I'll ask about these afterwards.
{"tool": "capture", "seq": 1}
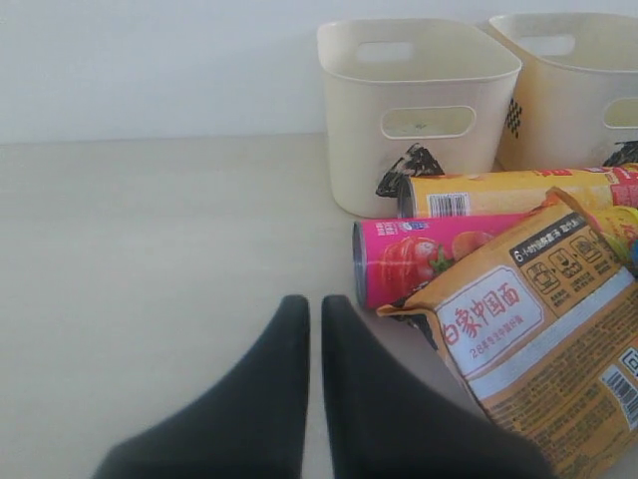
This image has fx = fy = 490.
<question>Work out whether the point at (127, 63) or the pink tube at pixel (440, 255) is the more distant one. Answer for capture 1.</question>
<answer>the point at (127, 63)</answer>
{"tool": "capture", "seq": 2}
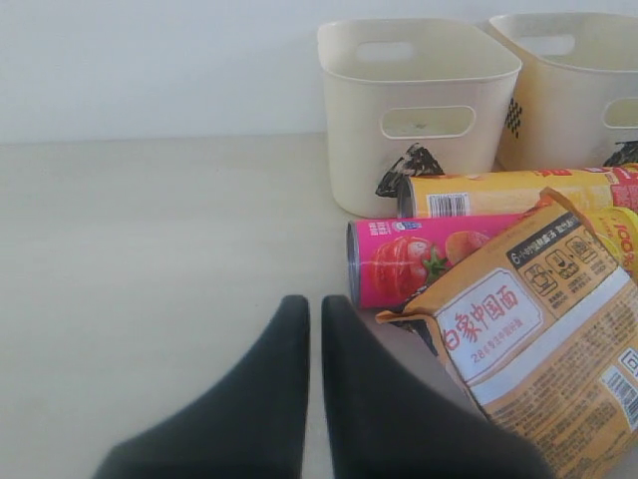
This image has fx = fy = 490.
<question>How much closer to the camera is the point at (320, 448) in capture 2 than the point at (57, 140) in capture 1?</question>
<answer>40.8 centimetres</answer>
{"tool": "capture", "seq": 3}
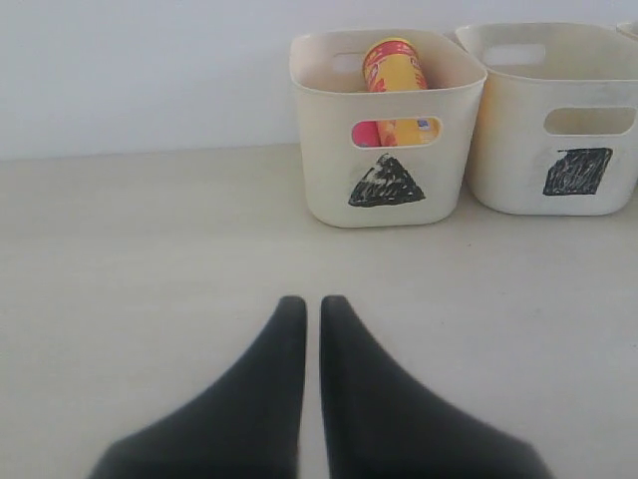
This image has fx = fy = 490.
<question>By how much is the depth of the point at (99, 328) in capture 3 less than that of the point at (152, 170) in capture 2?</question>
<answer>21.2 centimetres</answer>
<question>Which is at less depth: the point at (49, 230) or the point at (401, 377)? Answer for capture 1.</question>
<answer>the point at (401, 377)</answer>
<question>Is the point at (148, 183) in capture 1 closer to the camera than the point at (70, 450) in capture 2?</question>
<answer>no</answer>
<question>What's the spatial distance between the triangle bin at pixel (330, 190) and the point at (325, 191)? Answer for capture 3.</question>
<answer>0.6 centimetres</answer>
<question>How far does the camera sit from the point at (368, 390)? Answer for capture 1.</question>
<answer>7.3 centimetres</answer>
